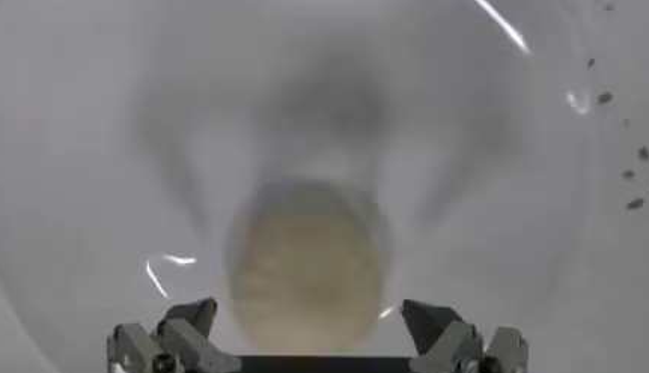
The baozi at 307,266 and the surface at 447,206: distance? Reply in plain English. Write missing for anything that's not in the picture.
The direct distance between the baozi at 307,266 and the surface at 447,206 works out to 8.4 cm.
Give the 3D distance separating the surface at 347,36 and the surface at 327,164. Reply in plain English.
The estimated distance from the surface at 327,164 to the surface at 347,36 is 6.9 cm.
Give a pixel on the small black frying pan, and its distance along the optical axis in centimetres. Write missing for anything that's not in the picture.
missing
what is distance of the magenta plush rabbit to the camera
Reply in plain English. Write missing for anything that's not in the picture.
missing
